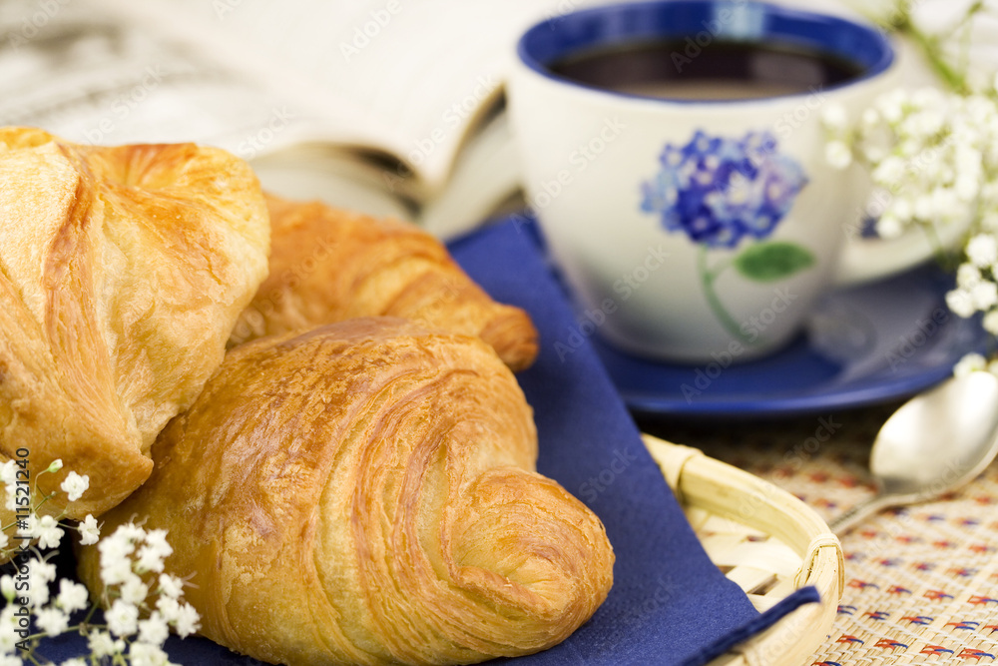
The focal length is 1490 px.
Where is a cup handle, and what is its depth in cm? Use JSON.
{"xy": [891, 254], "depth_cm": 39.2}
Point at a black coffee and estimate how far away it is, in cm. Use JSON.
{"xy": [706, 69], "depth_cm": 38.6}
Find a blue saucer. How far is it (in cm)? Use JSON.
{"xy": [818, 359], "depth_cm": 38.4}
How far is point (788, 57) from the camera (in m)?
0.383
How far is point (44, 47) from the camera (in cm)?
42.9
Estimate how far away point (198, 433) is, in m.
0.283
